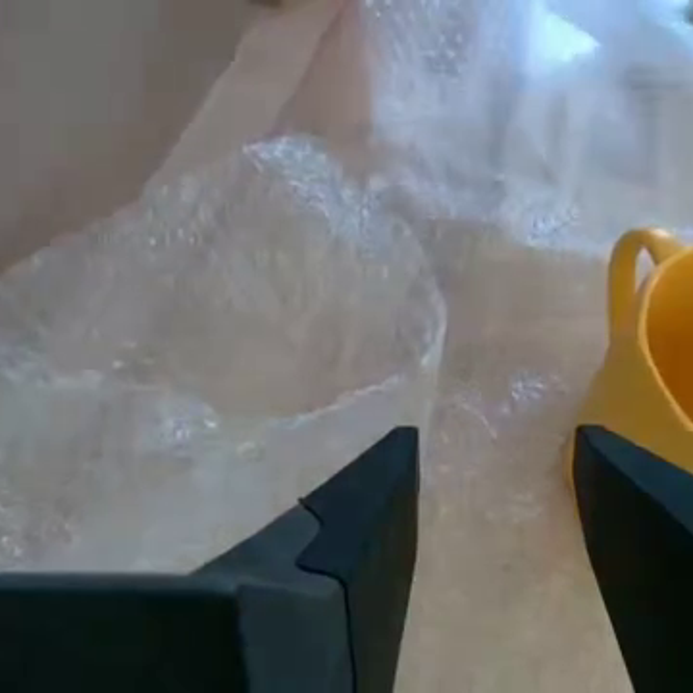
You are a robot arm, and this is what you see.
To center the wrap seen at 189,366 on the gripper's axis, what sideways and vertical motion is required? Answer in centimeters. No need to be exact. left: 11, down: 4
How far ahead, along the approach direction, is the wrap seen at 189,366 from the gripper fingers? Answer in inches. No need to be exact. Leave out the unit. 6
